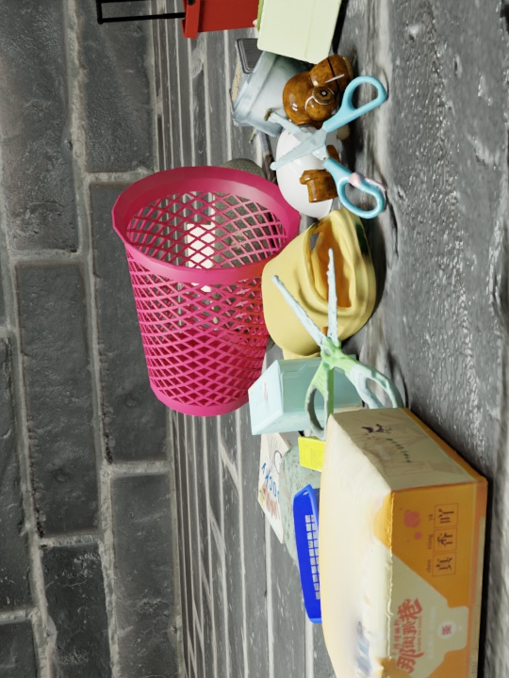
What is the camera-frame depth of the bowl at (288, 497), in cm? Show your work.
Opposite edges: (303, 437), (293, 560)
True size across the line of sight ~ 13.0 cm
Size in the image = sqrt((303 - 293)**2 + (560 - 437)**2) = 123 px
Focal length ~ 860 px
Depth = focal length * true size / size in the image = 860 * 13.0 / 123 = 90.9 cm
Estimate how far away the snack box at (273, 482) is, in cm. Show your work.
Opposite edges: (290, 434), (278, 541)
True size across the line of sight ~ 12.9 cm
Size in the image = sqrt((290 - 278)**2 + (541 - 434)**2) = 108 px
Depth = focal length * true size / size in the image = 860 * 12.9 / 108 = 102.7 cm
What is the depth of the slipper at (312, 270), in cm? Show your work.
Opposite edges: (316, 223), (316, 353)
True size across the line of sight ~ 12.0 cm
Size in the image = 353 - 223 = 130 px
Depth = focal length * true size / size in the image = 860 * 12.0 / 130 = 79.4 cm
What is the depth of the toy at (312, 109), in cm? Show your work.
Opposite edges: (333, 54), (311, 201)
True size across the line of sight ~ 12.7 cm
Size in the image = sqrt((333 - 311)**2 + (201 - 54)**2) = 149 px
Depth = focal length * true size / size in the image = 860 * 12.7 / 149 = 73.3 cm
